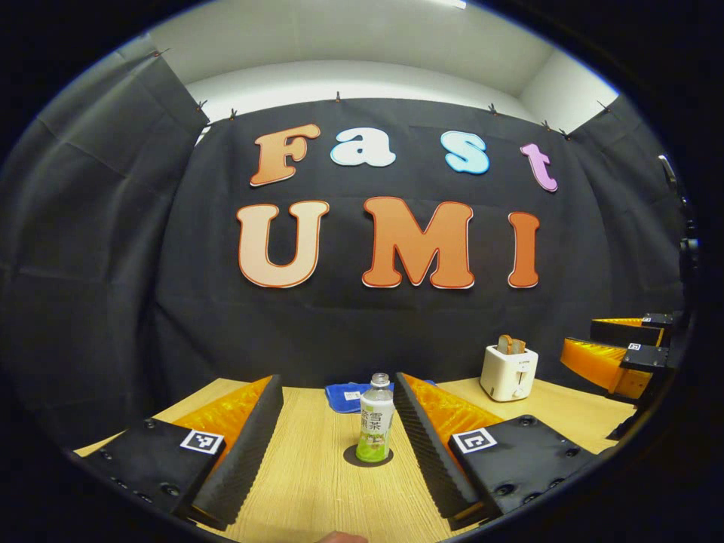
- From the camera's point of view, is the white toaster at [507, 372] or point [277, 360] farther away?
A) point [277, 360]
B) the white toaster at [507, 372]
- A
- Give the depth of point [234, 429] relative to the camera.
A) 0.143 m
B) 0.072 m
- B
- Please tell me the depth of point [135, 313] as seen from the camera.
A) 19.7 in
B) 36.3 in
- A
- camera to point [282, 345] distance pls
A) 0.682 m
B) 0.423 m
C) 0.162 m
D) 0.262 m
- A
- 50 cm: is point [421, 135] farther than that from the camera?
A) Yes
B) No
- A
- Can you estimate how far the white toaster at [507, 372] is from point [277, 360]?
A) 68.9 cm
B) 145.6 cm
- A
